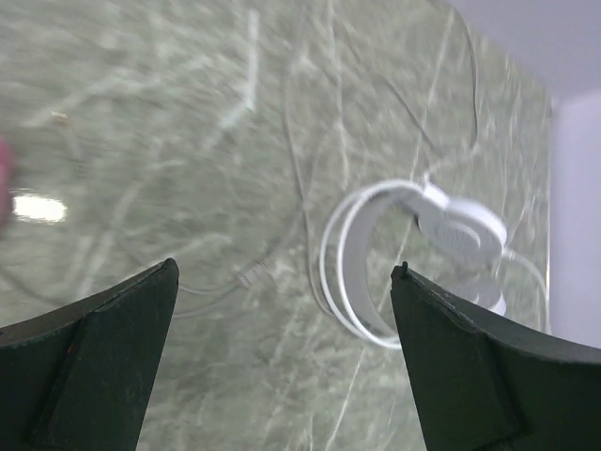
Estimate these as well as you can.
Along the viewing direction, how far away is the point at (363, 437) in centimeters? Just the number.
40.5

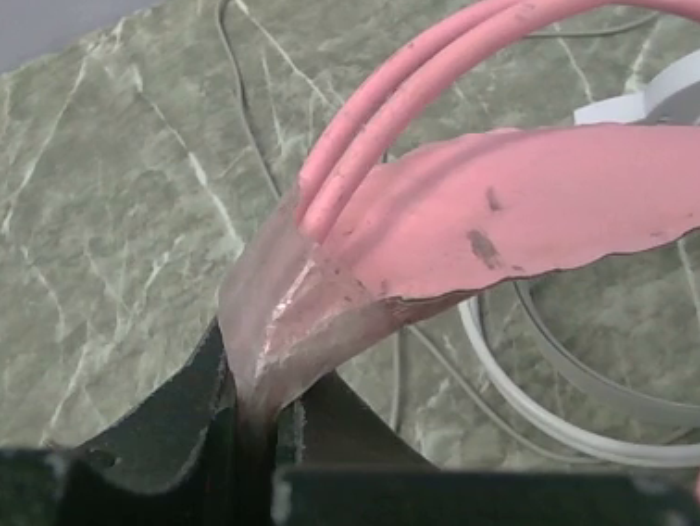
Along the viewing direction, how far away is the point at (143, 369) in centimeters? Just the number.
42.6

